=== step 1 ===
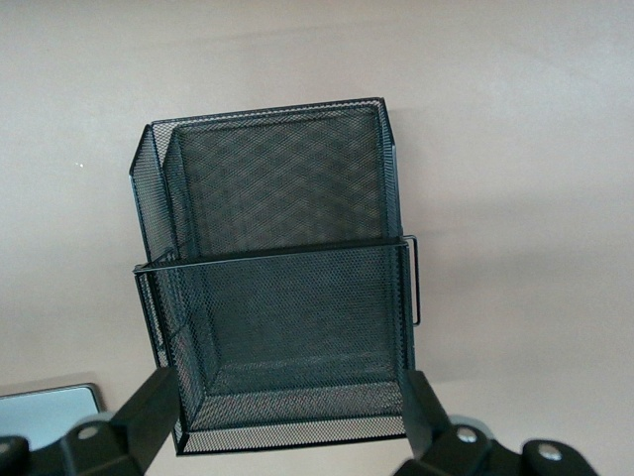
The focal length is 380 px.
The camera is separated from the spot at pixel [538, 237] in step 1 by 488 millimeters.
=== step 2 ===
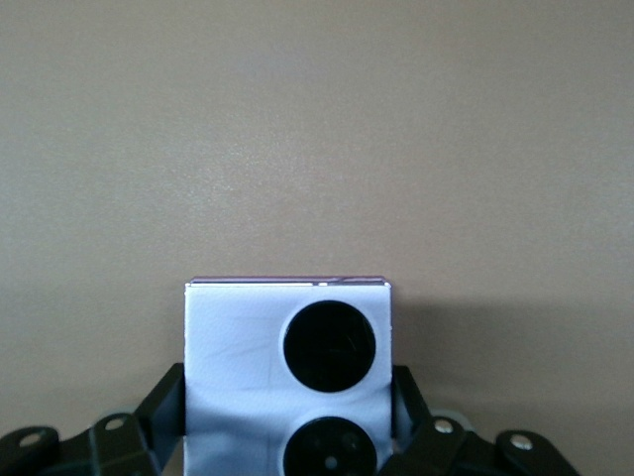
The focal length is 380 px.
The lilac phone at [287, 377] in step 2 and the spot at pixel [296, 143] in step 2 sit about 92 millimeters from each other.
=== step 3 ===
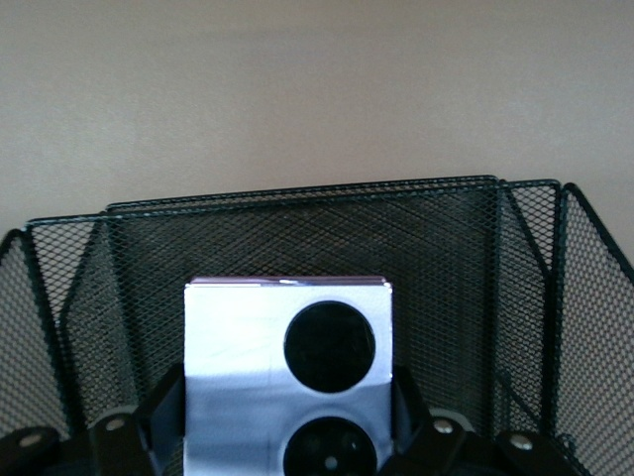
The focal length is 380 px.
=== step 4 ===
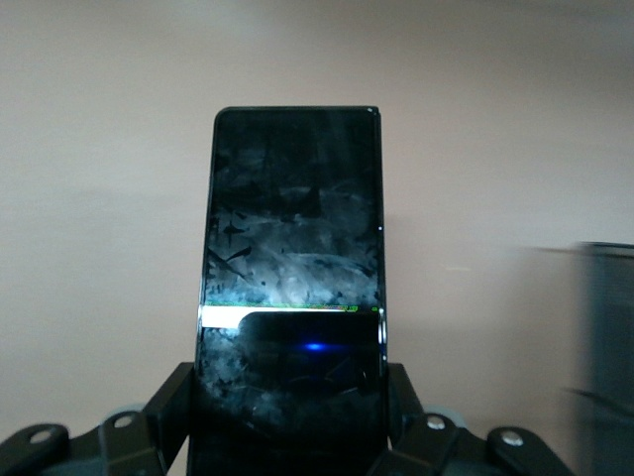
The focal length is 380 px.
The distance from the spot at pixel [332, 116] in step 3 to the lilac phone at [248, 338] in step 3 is 151 millimeters.
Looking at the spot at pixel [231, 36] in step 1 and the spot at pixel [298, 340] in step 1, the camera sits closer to the spot at pixel [231, 36] in step 1.
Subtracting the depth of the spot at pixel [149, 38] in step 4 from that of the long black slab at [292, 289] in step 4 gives -171 millimeters.
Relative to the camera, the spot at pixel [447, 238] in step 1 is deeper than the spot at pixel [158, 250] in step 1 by 101 millimeters.
